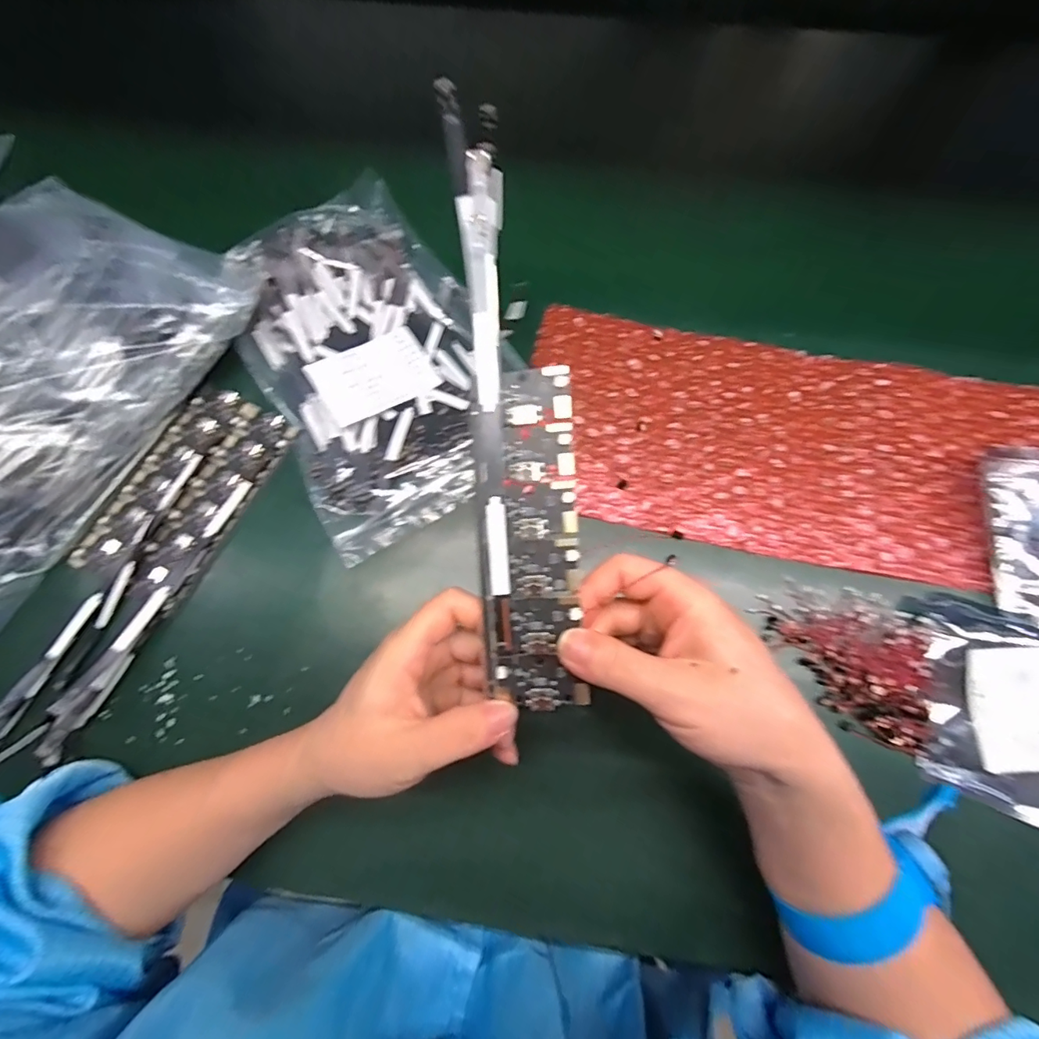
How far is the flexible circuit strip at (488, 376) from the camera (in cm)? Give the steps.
Endpoints: (455, 86), (513, 703)
Real size ≈ 23.9 cm
Size in pixels = √((513 - 455)² + (703 - 86)²) = 620 px
Focal length ≈ 480 px
Distance = focal length · real size / size in pixels = 480 · 23.9 / 620 = 18.5 cm
